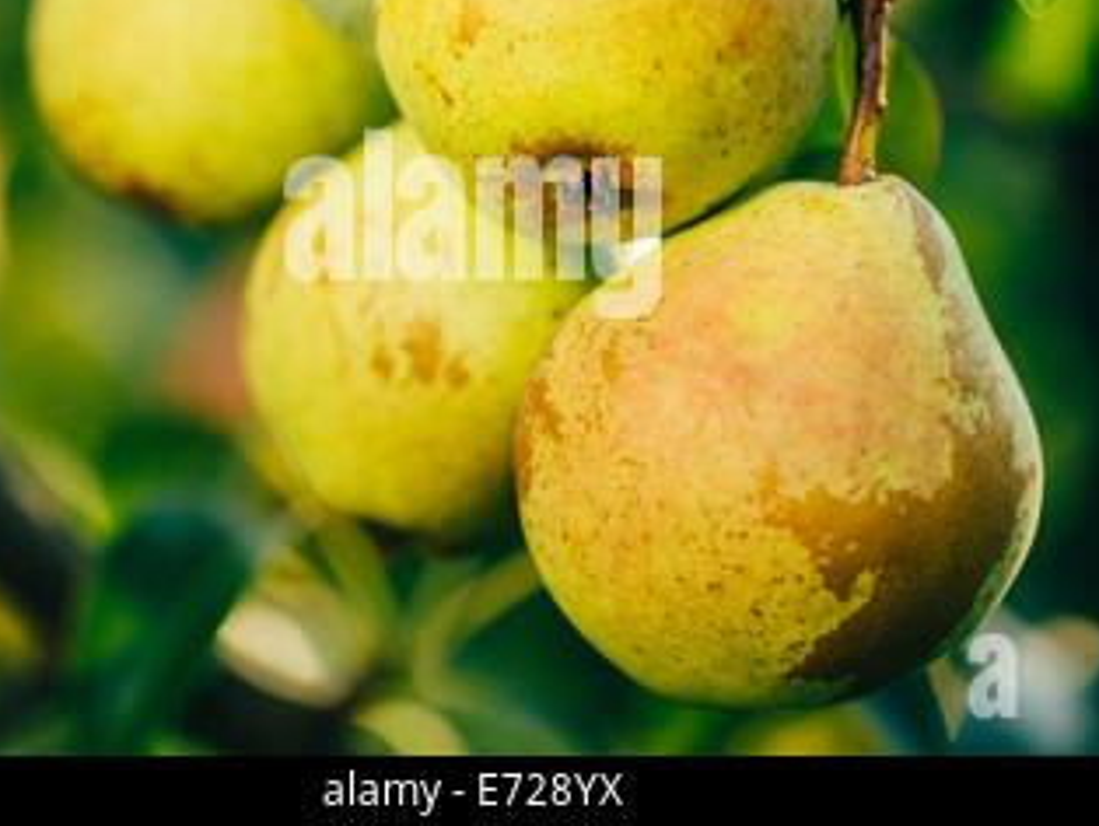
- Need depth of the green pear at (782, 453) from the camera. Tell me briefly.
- Roughly 28.3 centimetres.
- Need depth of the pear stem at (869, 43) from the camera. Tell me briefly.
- Roughly 30.6 centimetres.
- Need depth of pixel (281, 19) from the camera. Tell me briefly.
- Roughly 38.1 centimetres.
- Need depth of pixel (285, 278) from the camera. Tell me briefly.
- Roughly 35.3 centimetres.
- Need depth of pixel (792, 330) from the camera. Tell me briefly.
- Roughly 29.0 centimetres.
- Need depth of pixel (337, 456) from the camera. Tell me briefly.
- Roughly 35.1 centimetres.
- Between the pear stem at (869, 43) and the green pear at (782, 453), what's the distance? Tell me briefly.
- I'd say 6.0 centimetres.
